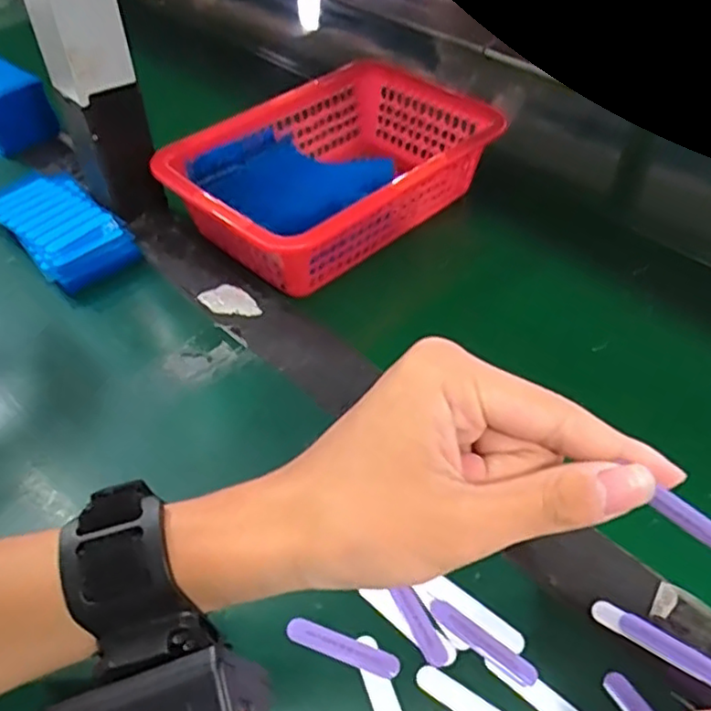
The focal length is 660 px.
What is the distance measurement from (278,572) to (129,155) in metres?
0.345

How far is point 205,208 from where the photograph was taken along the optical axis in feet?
1.379

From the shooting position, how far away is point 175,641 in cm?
22.3

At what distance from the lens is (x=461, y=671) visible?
280 millimetres

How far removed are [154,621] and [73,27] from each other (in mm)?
337

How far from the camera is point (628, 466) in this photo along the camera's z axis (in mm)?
213

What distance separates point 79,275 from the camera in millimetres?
448

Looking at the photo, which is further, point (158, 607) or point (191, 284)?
point (191, 284)

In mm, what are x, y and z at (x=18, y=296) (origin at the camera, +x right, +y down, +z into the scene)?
(-224, -39, 442)

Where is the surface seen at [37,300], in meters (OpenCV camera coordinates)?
(-0.209, -0.036, 0.436)

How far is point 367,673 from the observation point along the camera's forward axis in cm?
28.0

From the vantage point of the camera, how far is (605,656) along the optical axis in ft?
0.925

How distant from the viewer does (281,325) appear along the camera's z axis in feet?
1.398

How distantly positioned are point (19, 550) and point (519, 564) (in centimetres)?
21.2

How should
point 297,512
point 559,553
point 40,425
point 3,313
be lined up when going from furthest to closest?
1. point 3,313
2. point 40,425
3. point 559,553
4. point 297,512

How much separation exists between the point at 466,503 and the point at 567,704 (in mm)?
127

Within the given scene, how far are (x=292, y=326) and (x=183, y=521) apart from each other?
21.6 cm

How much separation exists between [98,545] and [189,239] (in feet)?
1.011

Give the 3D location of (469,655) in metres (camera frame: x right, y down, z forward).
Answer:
(0.049, 0.129, 0.284)

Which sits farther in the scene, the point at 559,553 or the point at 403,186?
the point at 403,186

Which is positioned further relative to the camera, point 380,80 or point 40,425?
point 380,80

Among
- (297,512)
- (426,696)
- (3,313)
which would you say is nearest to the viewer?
(297,512)

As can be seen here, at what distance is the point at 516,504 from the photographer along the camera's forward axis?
0.685 ft
